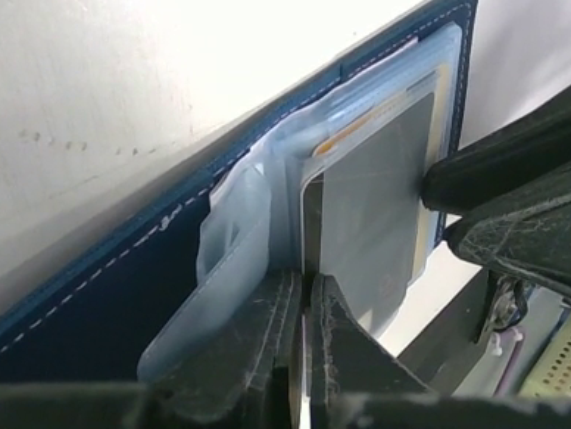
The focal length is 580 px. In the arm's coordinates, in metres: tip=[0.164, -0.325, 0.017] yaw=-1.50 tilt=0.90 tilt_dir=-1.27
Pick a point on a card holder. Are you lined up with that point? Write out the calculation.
Card holder: at (84, 329)
Going straight down, the gripper lands at: (280, 261)
Offset right in the image ≈ -0.054 m
Offset up in the image ≈ 0.026 m, ignoring height (the point only appears below the landing spot because of the viewpoint)
Image right, in the arm's axes = (cos(yaw), sin(yaw)) = (cos(-1.50), sin(-1.50)) = (0.071, -0.997)
Image up, in the arm's axes = (-sin(yaw), cos(yaw)) = (0.997, 0.071)
Move = offset right * image right + offset up * image up = -0.054 * (0.071, -0.997) + 0.026 * (0.997, 0.071) = (0.022, 0.056) m
Goal = tip + move = (0.164, -0.325) + (0.022, 0.056) = (0.186, -0.269) m
Length of the move = sqrt(0.022^2 + 0.056^2) = 0.060 m
Lined up (within 0.02 m)? 0.060 >= 0.02, so no
